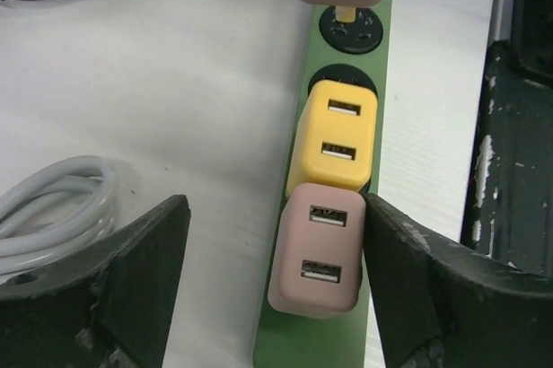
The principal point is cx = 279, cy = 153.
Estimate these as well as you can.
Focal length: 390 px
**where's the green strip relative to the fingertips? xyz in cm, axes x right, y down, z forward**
1.1, 5.7, 0.6

